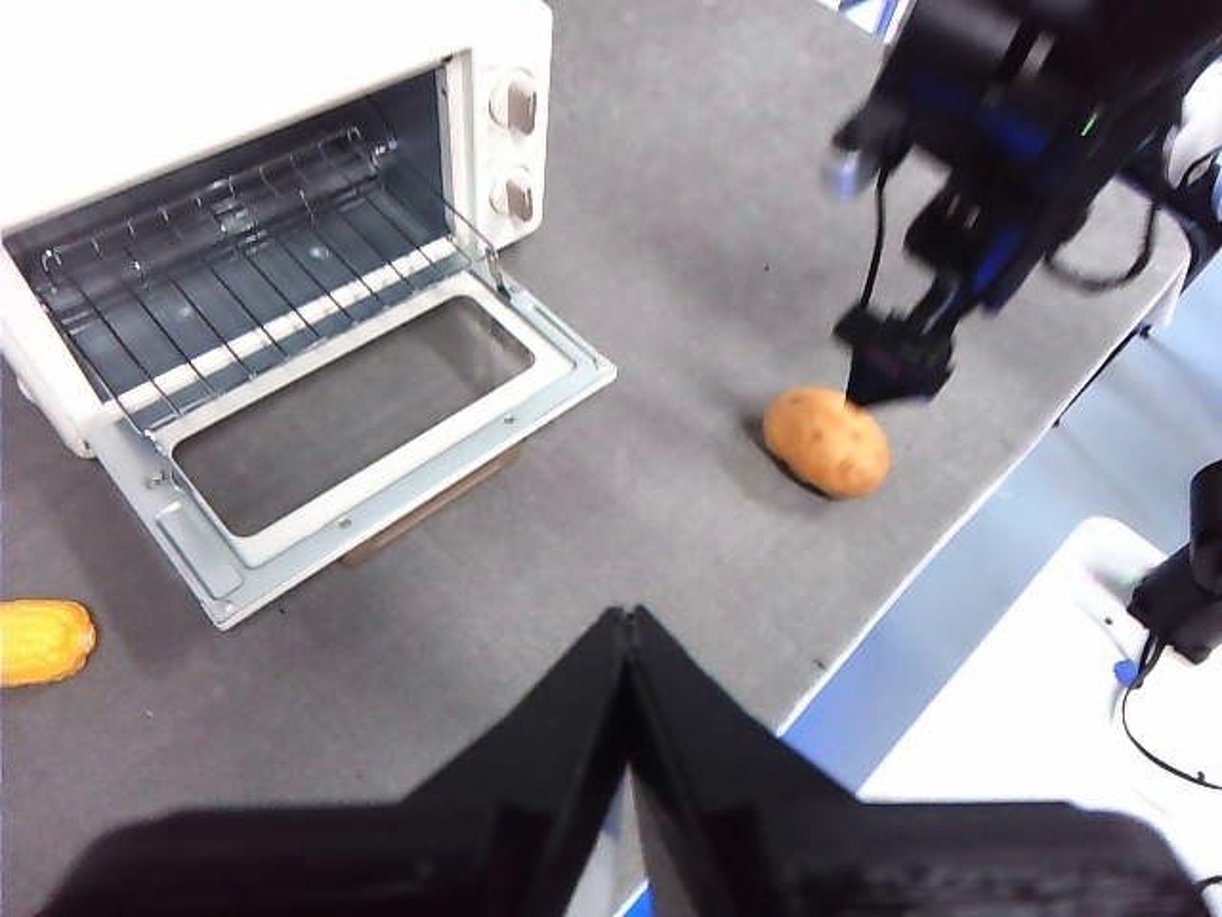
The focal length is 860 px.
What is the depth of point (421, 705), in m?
0.50
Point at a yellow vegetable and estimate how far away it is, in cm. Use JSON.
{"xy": [48, 635], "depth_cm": 45.9}
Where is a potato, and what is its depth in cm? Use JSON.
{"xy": [825, 438], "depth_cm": 58.5}
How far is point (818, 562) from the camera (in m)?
0.58
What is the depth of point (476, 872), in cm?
5.2
